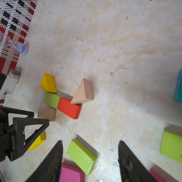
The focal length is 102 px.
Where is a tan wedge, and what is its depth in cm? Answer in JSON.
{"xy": [83, 93], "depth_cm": 20.0}
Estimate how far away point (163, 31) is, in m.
0.17
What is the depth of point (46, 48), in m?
0.35
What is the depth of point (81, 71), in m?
0.25
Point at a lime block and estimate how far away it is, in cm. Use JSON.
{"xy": [81, 155], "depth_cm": 19.8}
